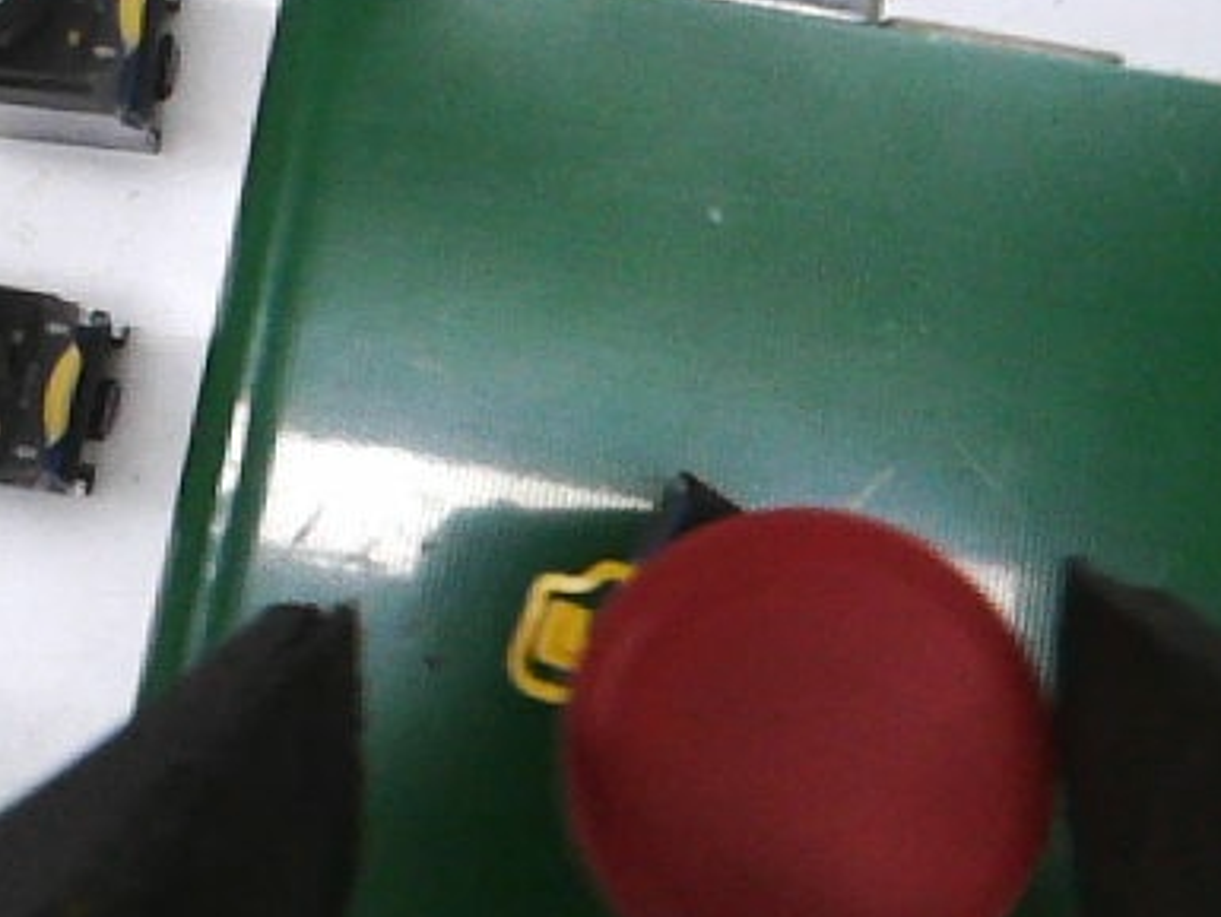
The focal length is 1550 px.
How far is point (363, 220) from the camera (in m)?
0.200
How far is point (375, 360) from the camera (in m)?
0.198
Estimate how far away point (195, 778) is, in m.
0.091
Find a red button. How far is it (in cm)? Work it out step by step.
Position in the image: (807, 718)
Edge pixels: (566, 761), (1051, 761)
Span in pixels = 1051 - 566 = 485 px
Physical span ~ 4.0 cm
Distance from the camera = focal length * physical span / span in pixels = 1550 * 4.0 / 485 = 12.8 cm
